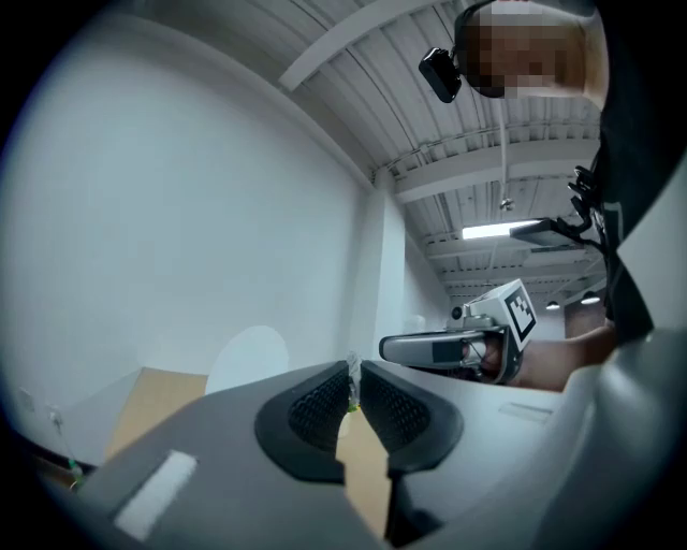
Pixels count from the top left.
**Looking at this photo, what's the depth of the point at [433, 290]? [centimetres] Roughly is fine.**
311 centimetres

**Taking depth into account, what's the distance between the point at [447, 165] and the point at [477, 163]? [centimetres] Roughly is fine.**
29 centimetres

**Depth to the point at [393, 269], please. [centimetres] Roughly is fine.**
140 centimetres

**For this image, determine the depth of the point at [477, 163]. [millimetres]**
1045 millimetres

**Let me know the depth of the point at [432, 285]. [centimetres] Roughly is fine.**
308 centimetres

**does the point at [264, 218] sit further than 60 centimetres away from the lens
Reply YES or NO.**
YES

